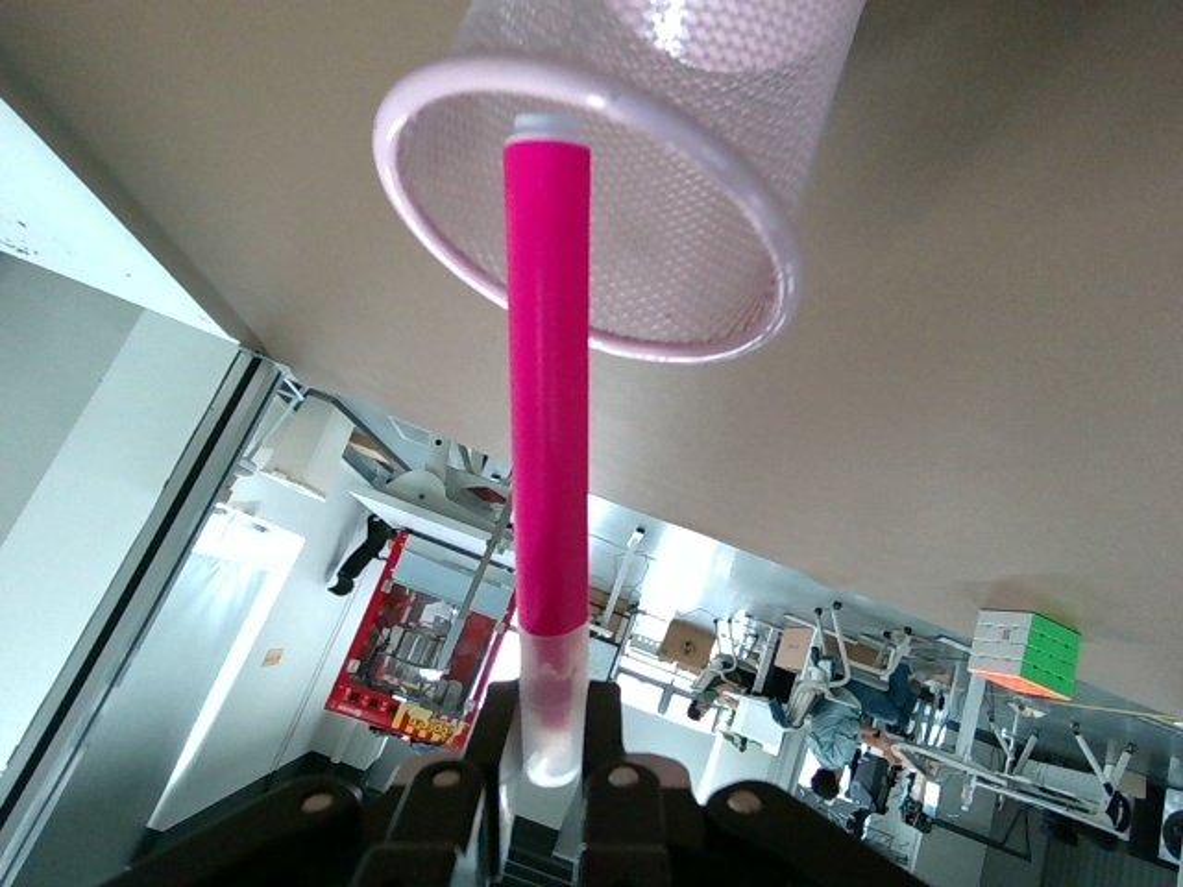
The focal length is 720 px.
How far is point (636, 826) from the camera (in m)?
0.10
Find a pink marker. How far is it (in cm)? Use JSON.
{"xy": [548, 165], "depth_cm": 11.1}
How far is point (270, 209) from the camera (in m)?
0.40
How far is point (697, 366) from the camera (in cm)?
39.9
